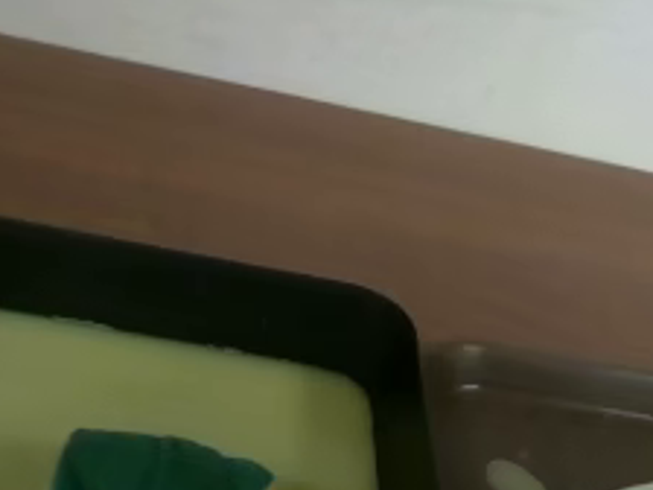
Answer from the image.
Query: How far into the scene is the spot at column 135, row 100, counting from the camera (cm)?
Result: 57.4
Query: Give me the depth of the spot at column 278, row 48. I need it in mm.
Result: 617
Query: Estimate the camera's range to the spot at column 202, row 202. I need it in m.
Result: 0.492
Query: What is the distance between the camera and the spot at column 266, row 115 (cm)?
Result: 60.1
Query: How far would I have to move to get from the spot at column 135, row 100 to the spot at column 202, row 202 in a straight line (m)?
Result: 0.117
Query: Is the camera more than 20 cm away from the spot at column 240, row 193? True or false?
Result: true
